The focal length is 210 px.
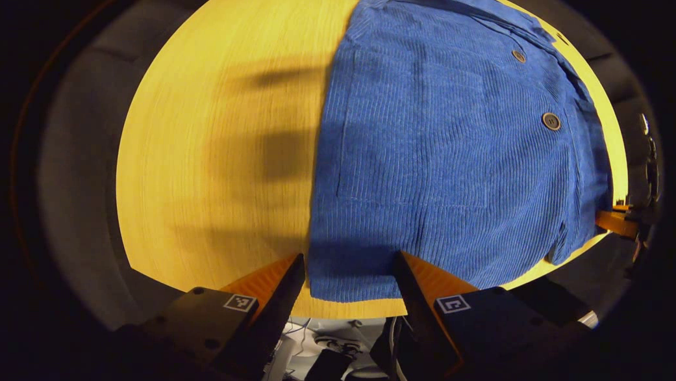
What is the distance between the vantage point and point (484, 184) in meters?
0.141

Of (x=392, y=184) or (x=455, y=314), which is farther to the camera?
(x=392, y=184)

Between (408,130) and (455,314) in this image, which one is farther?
(408,130)

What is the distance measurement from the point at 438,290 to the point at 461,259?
76mm

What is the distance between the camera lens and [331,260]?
15.3 cm

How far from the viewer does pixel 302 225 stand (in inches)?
6.24

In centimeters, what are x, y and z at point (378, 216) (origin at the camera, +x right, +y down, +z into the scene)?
(2.9, 2.2, 14.9)

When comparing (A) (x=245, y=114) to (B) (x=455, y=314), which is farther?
(A) (x=245, y=114)

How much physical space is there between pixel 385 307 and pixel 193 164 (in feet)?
0.770

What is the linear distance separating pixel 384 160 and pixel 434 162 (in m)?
0.039

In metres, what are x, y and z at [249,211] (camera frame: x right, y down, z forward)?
(-0.075, 0.020, 0.162)

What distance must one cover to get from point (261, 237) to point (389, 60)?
19.9 centimetres

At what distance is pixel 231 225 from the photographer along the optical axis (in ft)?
0.542

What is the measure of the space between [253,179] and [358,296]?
0.139m

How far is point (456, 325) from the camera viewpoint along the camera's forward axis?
0.175 feet

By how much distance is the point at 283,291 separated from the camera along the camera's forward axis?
0.347 feet

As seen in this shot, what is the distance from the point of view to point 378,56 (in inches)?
5.34

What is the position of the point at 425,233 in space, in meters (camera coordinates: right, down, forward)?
(0.066, 0.038, 0.145)

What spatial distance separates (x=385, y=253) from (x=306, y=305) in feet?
0.306

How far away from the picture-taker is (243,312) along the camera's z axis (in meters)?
0.068

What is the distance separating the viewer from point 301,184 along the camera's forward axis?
15.6 cm
